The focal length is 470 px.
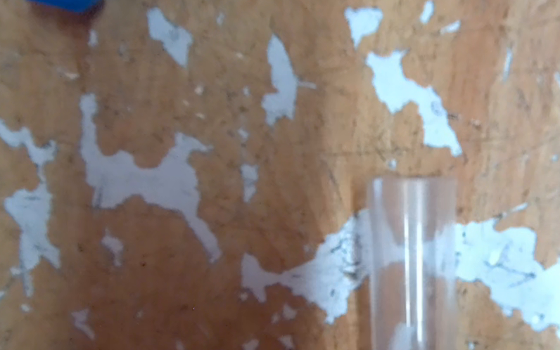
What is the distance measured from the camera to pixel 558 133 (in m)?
0.075

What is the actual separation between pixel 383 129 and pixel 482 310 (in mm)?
37

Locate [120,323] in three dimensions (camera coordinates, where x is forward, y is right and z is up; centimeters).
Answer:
(10.7, -3.1, -2.9)

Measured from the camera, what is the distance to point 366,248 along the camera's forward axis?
8.8 cm

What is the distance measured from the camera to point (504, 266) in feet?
0.258

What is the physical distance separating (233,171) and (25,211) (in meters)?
0.044

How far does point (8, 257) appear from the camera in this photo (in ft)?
0.377

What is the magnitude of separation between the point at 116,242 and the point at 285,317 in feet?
0.119

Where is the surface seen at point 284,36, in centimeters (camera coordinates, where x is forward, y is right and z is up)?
(9.3, 0.2, 2.3)

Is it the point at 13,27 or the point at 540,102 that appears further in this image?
the point at 13,27

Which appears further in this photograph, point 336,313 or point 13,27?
point 13,27

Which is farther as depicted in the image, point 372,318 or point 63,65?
point 63,65

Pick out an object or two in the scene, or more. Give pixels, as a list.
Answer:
- test tube (413, 311)

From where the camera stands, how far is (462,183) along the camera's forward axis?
81 millimetres

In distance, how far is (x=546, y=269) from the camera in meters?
0.076

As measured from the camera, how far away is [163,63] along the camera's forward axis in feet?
0.333

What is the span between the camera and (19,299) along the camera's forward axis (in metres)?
0.114
